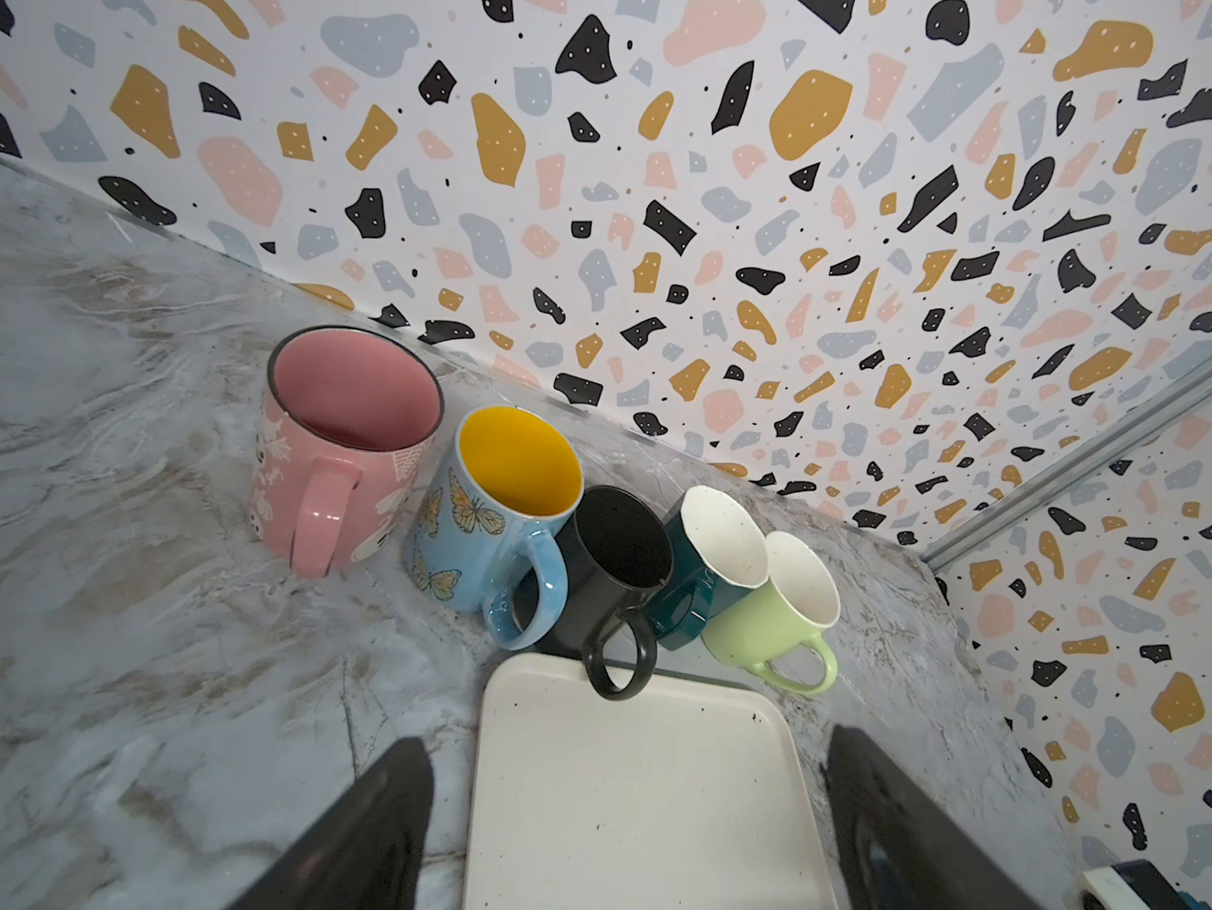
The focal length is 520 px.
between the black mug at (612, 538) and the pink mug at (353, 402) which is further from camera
the black mug
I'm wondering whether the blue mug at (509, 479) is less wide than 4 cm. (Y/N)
N
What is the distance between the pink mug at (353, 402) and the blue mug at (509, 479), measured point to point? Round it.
approx. 11 cm
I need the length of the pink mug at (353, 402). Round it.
approx. 13 cm
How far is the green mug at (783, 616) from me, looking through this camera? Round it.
approx. 41 cm
